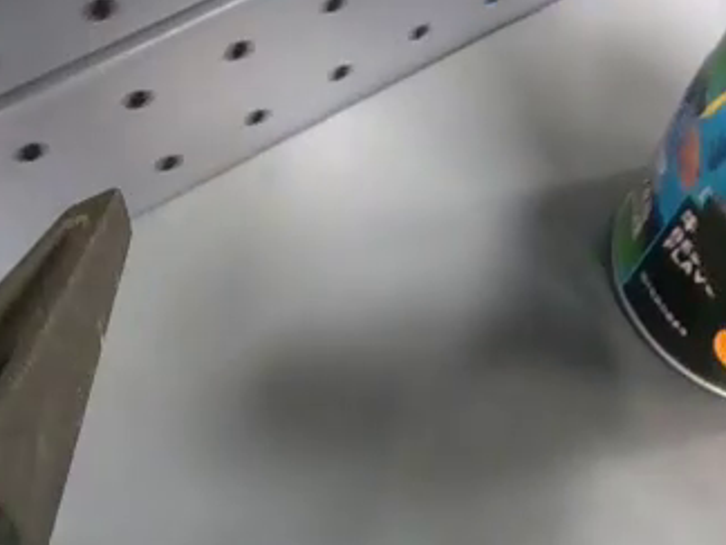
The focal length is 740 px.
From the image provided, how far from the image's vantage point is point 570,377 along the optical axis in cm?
17.9

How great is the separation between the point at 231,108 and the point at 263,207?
1.15 inches

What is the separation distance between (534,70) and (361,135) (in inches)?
2.22

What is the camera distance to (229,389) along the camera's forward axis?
0.184 m

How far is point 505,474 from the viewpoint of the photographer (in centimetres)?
17.0

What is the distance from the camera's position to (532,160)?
0.684 ft

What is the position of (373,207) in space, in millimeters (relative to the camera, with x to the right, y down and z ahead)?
(3, -18, 206)

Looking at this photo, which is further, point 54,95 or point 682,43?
point 682,43

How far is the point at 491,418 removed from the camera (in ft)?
0.577

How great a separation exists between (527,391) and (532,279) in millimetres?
31

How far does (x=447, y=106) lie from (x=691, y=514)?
4.94 inches

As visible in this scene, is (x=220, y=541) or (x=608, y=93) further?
(x=608, y=93)

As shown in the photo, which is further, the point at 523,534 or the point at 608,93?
the point at 608,93

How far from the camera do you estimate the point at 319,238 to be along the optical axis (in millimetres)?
203

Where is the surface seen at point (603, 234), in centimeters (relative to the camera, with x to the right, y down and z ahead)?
(6.5, -1.0, 19.8)

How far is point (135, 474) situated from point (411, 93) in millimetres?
131

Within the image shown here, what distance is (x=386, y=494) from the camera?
17.0 cm

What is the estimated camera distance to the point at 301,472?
173mm

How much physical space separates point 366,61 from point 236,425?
106mm

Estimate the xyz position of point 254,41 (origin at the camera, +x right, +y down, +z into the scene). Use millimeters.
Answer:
(-26, -57, 181)

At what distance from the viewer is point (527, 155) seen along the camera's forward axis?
0.687 feet
